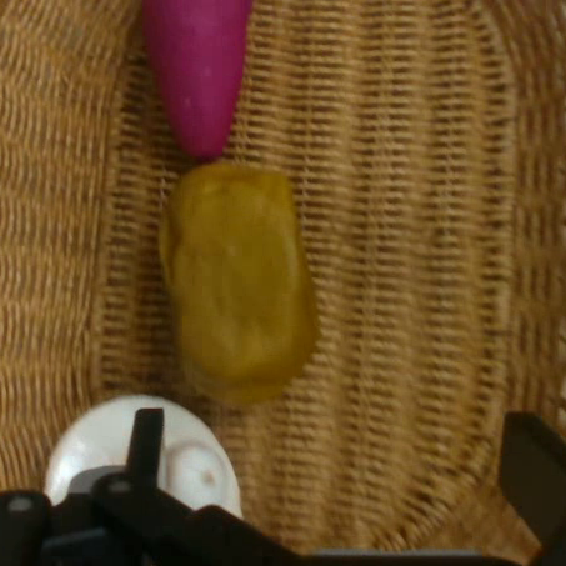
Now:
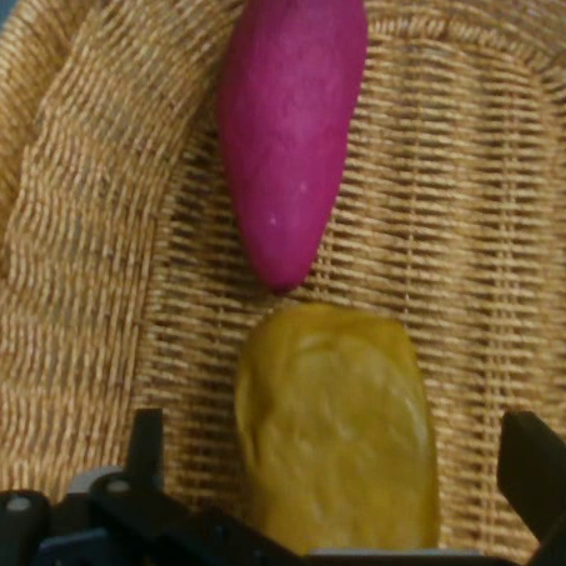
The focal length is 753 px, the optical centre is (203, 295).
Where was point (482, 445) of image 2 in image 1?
[364, 268]
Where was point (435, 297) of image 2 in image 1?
[328, 157]
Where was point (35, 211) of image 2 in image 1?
[5, 109]
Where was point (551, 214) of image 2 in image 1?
[421, 80]
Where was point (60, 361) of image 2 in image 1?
[38, 228]
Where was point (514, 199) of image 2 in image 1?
[391, 70]
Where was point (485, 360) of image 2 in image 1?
[366, 202]
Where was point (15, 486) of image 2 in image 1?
[8, 317]
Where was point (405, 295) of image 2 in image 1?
[305, 157]
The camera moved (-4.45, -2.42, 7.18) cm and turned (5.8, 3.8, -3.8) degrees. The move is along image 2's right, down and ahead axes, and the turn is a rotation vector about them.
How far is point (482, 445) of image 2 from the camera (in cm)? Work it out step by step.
Match in image 1: (364, 268)
Lens distortion: small
Corrected for the turn = (364, 268) rotated by (-5.8, -3.8, 3.8) degrees = (312, 353)
Disparity in x = 312 - 482 = -170 px
Pixels from centre = 312 - 203 = 109 px
Depth = (focal length * move right - pixels from centre * move ahead) / disparity = (753 * (-4.45) - 109 * 7.18) / (-170) = (-3350.85 - 782.62) / (-170) = -4133.47 / (-170) = 24.3 cm
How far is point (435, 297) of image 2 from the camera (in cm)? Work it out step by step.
Match in image 1: (328, 157)
Lens distortion: small
Corrected for the turn = (328, 157) rotated by (-5.8, -3.8, 3.8) degrees = (282, 242)
Disparity in x = 282 - 435 = -153 px
Pixels from centre = 282 - 203 = 79 px
Depth = (focal length * move right - pixels from centre * move ahead) / disparity = (753 * (-4.45) - 79 * 7.18) / (-153) = (-3350.85 - 567.22) / (-153) = -3918.07 / (-153) = 25.6 cm
